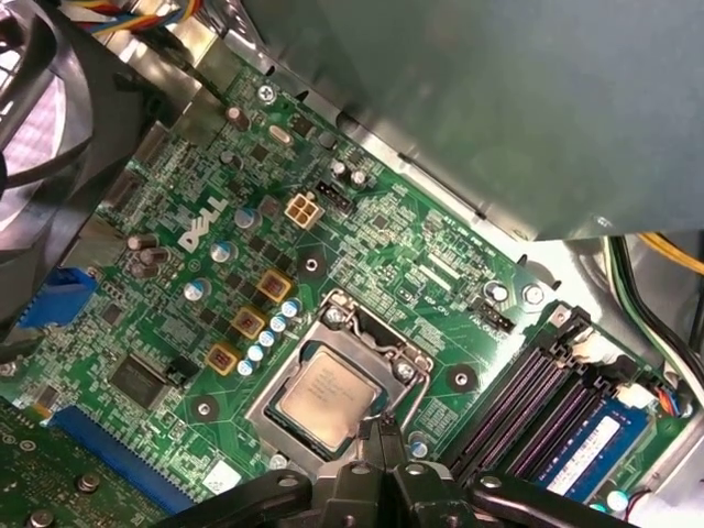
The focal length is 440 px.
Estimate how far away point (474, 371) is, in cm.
17.4
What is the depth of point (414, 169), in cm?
17.9
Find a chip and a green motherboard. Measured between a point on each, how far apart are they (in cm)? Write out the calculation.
Chip: at (133, 378), depth ~ 18.0 cm
Green motherboard: at (277, 211), depth ~ 17.4 cm
Offset in the image plane ~ 9.2 cm
Depth offset = 18.0 - 17.4 = 0.6 cm
Total distance = sqrt(offset in the image plane**2 + depth offset**2) = sqrt(9.2**2 + 0.6**2) = 9.2 cm
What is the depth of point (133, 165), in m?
0.179
